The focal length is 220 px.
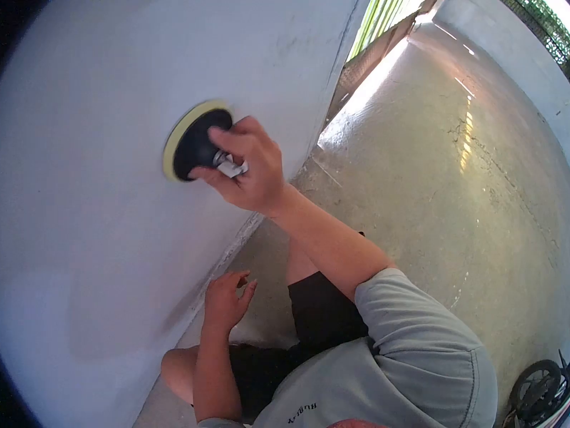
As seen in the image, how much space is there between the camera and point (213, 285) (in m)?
0.409

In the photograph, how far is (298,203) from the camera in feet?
0.972

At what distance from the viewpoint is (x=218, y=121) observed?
7.94 inches

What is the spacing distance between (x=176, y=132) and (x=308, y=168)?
0.729 m

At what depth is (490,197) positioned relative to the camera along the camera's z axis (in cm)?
87.9

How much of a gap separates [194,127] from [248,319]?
0.696 meters

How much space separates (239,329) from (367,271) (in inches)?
23.02

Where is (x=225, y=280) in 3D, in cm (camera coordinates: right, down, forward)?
(-12.0, 12.9, 41.3)

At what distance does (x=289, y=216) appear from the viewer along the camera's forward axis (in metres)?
0.295

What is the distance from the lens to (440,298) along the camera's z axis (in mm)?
759

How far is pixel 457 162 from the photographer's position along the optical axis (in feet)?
2.990

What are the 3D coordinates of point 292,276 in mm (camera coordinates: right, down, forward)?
(15, 125, 428)

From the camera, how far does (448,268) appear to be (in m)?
0.777

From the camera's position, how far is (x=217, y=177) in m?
0.222

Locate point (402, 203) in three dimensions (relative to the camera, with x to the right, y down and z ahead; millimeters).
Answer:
(494, -44, 840)
